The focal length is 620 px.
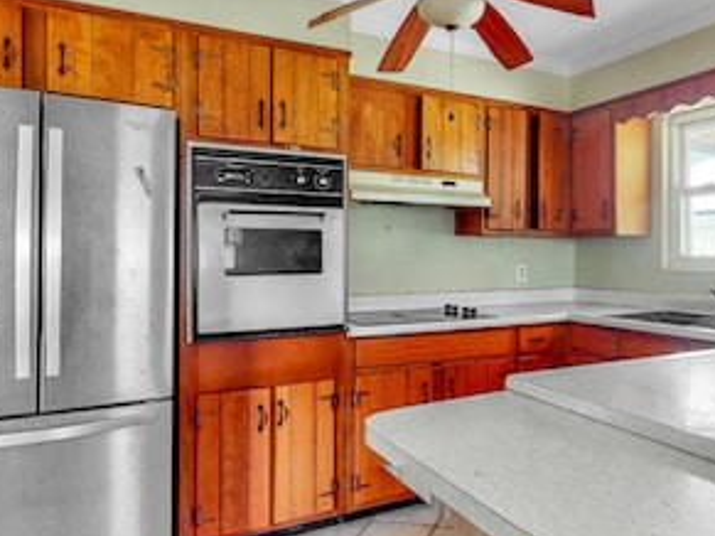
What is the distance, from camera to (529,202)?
3.68 m

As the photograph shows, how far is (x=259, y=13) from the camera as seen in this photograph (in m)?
2.80

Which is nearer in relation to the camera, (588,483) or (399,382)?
(588,483)

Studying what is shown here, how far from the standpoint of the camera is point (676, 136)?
3.40m

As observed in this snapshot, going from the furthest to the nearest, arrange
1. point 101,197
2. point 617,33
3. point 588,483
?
1. point 617,33
2. point 101,197
3. point 588,483

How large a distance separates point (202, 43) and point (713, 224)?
2747 mm

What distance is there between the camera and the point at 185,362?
258 cm

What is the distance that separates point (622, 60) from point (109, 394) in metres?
3.18

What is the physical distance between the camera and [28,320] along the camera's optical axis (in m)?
2.14

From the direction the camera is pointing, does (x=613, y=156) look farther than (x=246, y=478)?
Yes

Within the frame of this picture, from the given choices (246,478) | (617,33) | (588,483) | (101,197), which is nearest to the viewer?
(588,483)

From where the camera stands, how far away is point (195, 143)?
2.55 meters

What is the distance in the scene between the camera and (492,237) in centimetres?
380

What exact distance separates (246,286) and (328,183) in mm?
563

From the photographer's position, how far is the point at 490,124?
11.7 feet

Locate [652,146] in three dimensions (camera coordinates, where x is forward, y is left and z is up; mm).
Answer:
(3521, -1816, 749)

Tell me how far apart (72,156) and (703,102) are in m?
3.00

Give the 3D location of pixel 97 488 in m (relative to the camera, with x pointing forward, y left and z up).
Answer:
(2.24, 0.84, -0.73)

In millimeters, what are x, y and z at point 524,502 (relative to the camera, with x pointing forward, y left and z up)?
(856, -243, -334)

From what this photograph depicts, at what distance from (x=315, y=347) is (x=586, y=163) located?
211 centimetres

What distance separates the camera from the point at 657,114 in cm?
327

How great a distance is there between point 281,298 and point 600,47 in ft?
8.07
